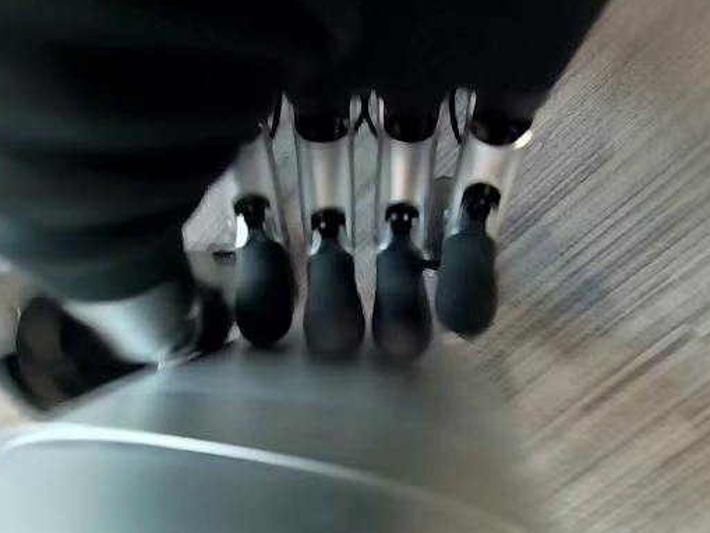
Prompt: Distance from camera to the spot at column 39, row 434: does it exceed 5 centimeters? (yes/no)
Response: yes

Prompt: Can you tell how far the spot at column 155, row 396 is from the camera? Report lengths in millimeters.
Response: Close to 98 millimeters.

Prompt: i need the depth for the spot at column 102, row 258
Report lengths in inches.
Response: 2.8 inches.

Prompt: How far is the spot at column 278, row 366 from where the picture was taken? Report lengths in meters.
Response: Around 0.119 meters.

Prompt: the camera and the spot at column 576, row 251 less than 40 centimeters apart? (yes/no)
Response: no

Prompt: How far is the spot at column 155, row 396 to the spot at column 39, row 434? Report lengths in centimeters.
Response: approx 2.2 centimeters

